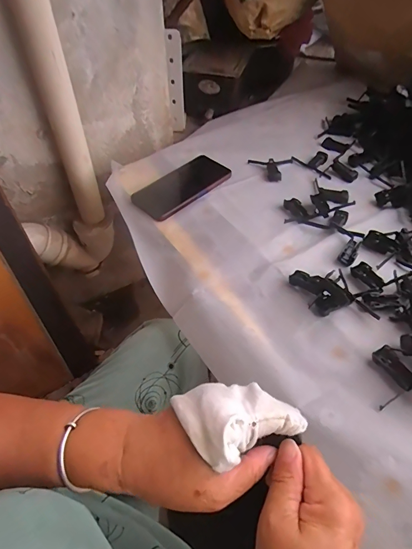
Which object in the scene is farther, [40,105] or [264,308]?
[40,105]

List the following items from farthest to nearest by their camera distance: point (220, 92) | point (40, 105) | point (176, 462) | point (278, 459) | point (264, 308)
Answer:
point (220, 92)
point (40, 105)
point (264, 308)
point (278, 459)
point (176, 462)

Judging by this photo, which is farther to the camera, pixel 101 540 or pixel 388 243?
pixel 388 243

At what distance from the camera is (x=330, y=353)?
1.342 ft

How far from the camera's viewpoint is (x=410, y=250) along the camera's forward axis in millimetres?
487

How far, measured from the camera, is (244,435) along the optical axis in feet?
0.777

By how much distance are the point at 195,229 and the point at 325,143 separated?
0.322 m

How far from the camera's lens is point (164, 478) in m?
0.234

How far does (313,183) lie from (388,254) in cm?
18.0

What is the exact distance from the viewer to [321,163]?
632 mm

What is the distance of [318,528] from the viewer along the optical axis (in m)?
0.225

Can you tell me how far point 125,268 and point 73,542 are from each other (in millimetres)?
781

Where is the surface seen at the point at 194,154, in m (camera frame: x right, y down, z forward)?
(-0.021, -0.214, 0.647)

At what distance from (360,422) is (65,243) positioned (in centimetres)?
62.7

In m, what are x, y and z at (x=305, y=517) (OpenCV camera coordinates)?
(0.064, 0.156, 0.233)

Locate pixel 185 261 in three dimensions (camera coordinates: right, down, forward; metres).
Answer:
(-0.027, -0.018, 0.492)

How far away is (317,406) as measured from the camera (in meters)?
0.355

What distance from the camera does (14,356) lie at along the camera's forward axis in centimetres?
75.1

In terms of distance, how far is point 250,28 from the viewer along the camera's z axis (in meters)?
0.697

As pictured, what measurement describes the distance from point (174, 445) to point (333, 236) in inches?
14.81

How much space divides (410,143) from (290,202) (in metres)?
0.230

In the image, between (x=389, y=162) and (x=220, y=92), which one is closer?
(x=389, y=162)

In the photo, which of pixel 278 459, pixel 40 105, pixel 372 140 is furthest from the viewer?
pixel 372 140
